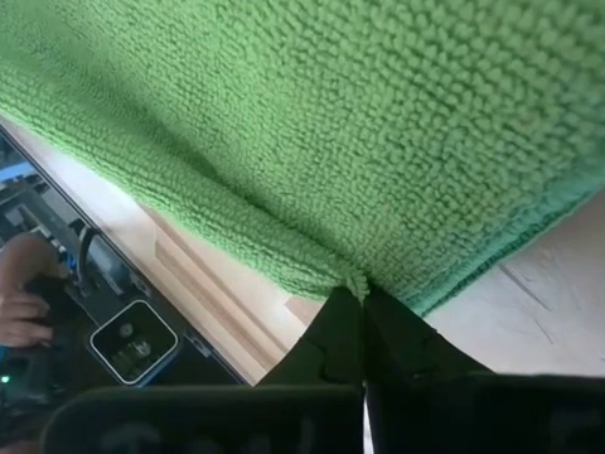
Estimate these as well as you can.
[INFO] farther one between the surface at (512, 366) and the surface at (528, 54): The surface at (512, 366).
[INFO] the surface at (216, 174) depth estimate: 11.4 cm.
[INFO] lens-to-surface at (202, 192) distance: 11.1 cm.
